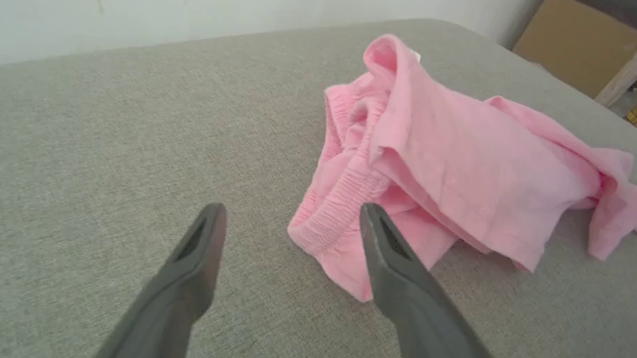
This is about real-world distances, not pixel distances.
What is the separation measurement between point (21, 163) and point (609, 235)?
1.322ft

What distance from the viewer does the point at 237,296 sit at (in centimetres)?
17.2

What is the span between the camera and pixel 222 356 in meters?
0.15

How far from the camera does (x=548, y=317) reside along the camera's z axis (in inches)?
8.56

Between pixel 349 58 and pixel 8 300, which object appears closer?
pixel 8 300

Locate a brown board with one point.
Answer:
(560,25)

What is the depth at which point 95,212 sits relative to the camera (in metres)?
0.18

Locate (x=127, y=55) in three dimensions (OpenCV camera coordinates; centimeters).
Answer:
(-18.7, -12.1, 32.5)

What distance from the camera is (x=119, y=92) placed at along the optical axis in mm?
274

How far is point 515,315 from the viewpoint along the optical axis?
21.2 cm

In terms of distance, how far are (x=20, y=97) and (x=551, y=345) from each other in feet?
1.30

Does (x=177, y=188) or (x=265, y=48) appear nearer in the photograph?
(x=177, y=188)

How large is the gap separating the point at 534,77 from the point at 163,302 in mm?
548

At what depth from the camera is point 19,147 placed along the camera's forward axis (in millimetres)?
209

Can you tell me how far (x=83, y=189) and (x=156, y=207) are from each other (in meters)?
0.04

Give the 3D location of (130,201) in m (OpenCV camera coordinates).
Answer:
(-0.108, 0.013, 0.195)

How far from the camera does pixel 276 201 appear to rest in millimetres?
217

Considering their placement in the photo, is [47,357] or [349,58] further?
[349,58]
